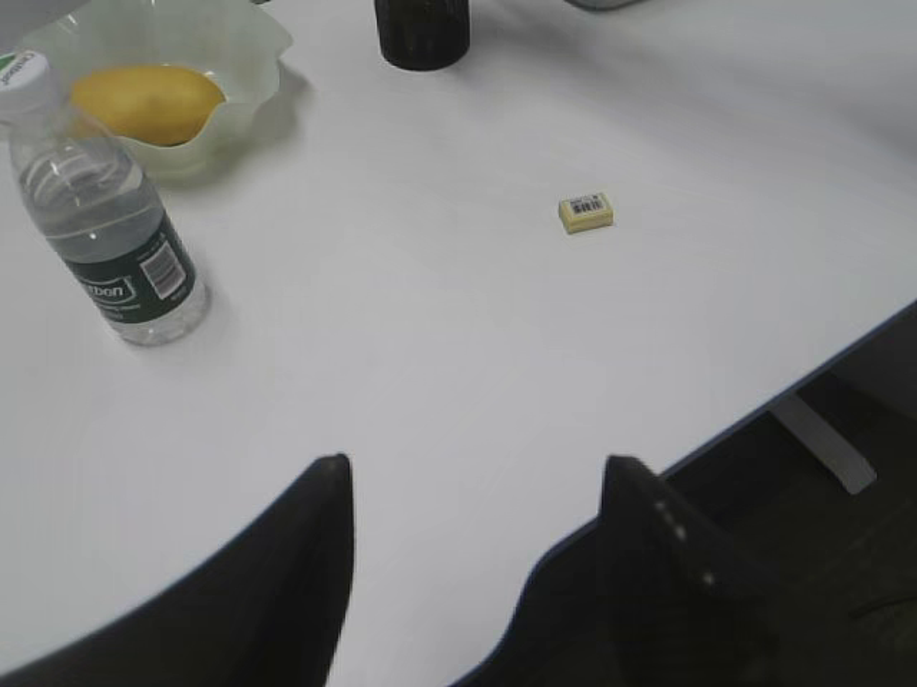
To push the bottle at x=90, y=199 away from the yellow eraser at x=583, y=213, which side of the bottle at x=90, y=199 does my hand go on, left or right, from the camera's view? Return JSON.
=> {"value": "right"}
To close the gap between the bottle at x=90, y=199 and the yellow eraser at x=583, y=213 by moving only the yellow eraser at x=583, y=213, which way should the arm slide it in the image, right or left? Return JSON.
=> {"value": "left"}
